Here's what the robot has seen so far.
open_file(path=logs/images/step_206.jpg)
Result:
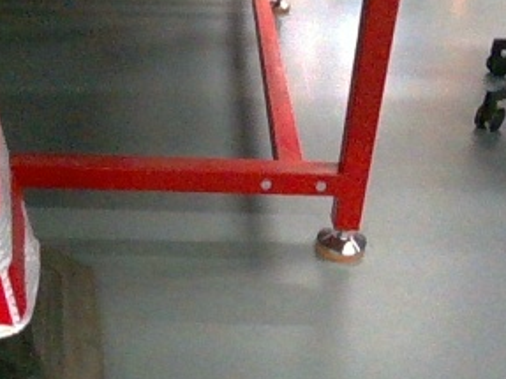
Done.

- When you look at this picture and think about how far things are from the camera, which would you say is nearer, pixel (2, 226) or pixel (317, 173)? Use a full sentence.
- Of pixel (2, 226) and pixel (317, 173), the lower depth value goes to pixel (2, 226).
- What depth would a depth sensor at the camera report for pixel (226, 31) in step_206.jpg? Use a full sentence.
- In camera coordinates, pixel (226, 31) in step_206.jpg has a depth of 220.1 centimetres.
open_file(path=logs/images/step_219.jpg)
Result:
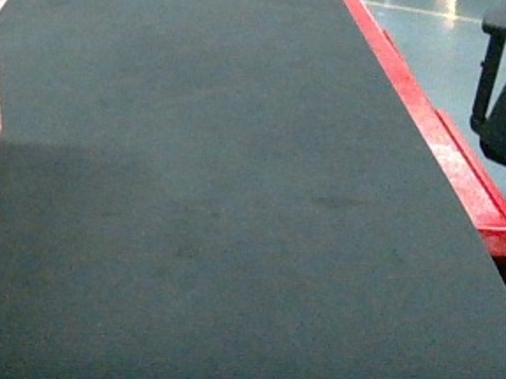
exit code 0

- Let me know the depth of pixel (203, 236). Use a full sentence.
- By my estimate, pixel (203, 236) is 53.4 centimetres from the camera.
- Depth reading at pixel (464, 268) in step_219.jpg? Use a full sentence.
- Pixel (464, 268) in step_219.jpg has a depth from the camera of 52.6 centimetres.
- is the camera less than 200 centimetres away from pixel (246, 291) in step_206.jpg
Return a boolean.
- true
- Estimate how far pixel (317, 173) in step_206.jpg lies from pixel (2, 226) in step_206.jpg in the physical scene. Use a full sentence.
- As the crow flies, pixel (2, 226) in step_206.jpg to pixel (317, 173) in step_206.jpg is 50.3 centimetres.
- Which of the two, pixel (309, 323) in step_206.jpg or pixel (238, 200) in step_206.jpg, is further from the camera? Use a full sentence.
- Out of pixel (309, 323) in step_206.jpg and pixel (238, 200) in step_206.jpg, the one further from the camera is pixel (238, 200) in step_206.jpg.
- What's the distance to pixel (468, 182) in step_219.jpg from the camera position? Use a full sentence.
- The z-distance from the camera to pixel (468, 182) in step_219.jpg is 65.4 centimetres.
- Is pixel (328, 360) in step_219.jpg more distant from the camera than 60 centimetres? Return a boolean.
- false
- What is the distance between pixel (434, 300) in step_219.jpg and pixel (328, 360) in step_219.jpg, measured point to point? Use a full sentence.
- The Euclidean distance from pixel (434, 300) in step_219.jpg to pixel (328, 360) in step_219.jpg measures 9.7 centimetres.
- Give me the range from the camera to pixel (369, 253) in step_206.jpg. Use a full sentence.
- The image puts pixel (369, 253) in step_206.jpg at a depth of 118.0 centimetres.
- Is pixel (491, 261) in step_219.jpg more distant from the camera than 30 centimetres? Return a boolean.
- true
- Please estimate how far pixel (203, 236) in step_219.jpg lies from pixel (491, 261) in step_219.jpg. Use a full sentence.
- The distance from pixel (203, 236) in step_219.jpg to pixel (491, 261) in step_219.jpg is 20.9 centimetres.
